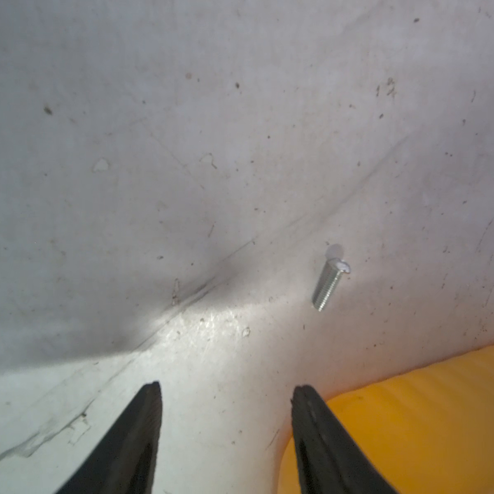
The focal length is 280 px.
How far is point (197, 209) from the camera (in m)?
0.100
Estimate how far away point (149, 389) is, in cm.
8.9
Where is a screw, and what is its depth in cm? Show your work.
Pixel: (334, 266)
Endpoints: (312, 302), (343, 260)
Size in pixels = √((343 - 312)² + (302 - 260)²) = 52 px
Actual size ≈ 2.3 cm
Distance = focal length × actual size / size in pixels = 280 × 2.3 / 52 = 12.4 cm
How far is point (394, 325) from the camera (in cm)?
15.0
